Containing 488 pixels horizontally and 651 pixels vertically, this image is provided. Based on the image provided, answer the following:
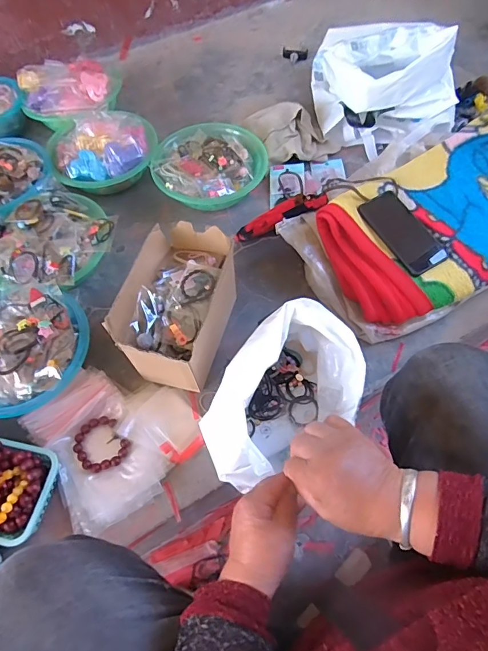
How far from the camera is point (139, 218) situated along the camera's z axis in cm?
87.9

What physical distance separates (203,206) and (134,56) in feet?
2.234

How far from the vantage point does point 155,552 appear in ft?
2.457

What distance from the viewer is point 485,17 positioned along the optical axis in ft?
4.420

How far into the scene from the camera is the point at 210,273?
627mm

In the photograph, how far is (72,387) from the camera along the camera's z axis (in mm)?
646

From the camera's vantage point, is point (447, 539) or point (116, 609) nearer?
point (447, 539)

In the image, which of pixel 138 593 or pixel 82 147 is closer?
pixel 138 593

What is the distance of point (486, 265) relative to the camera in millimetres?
715

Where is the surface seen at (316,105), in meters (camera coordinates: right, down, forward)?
(0.185, -0.559, 1.047)

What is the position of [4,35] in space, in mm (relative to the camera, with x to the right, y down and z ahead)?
(-610, -740, 1050)

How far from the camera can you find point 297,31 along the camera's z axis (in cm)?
124.3

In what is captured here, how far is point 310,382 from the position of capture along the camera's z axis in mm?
691

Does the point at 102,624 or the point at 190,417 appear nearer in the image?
the point at 102,624

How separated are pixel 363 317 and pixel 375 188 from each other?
0.250 meters

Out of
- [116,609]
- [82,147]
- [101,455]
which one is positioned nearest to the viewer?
[116,609]

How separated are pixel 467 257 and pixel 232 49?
925mm

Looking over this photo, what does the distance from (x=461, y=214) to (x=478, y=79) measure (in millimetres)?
553

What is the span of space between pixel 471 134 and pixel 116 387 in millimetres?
826

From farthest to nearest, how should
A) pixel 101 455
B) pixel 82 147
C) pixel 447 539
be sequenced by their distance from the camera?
1. pixel 82 147
2. pixel 101 455
3. pixel 447 539

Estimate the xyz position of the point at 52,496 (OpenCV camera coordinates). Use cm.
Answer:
(-28.6, 25.4, 61.3)

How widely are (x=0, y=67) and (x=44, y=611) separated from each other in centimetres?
127.5

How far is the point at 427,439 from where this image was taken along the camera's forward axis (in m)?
0.459
